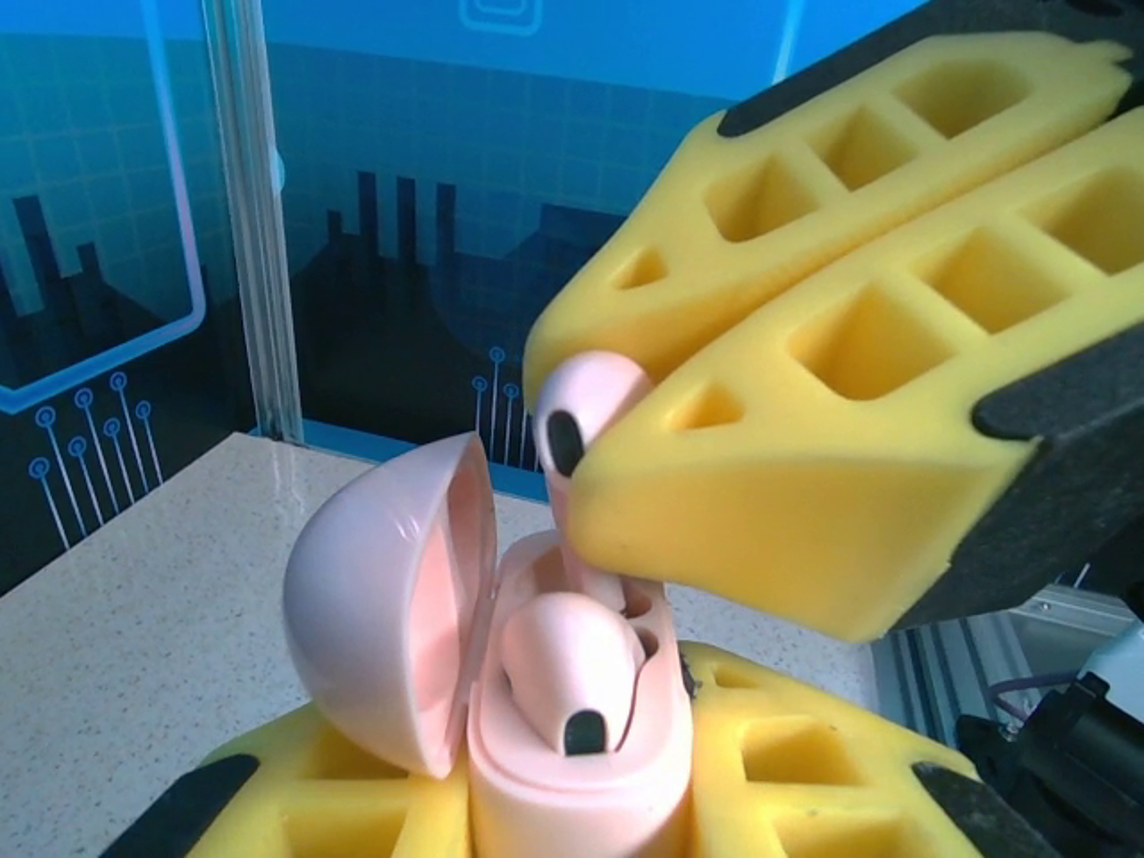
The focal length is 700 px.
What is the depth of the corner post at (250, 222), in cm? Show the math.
Actual size ~ 5.2 cm
Edges: (231, 225), (282, 218)
Apparent size = sqrt((282 - 231)**2 + (225 - 218)**2) = 51 px
Distance = focal length * actual size / apparent size = 700 * 5.2 / 51 = 71.4 cm
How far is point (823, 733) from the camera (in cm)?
6.5
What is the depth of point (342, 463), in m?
0.77
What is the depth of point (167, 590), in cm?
58.1
